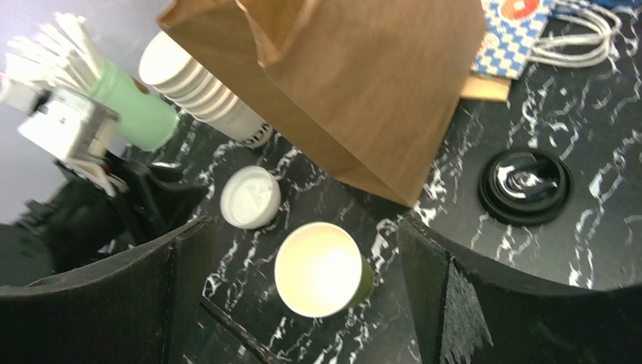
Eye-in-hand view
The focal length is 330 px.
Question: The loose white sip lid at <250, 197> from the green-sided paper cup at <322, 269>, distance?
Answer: 21.2 cm

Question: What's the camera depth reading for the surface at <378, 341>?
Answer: 36.9 cm

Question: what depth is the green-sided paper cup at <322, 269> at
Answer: 31.8 cm

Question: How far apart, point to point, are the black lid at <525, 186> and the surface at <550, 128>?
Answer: 9.3 cm

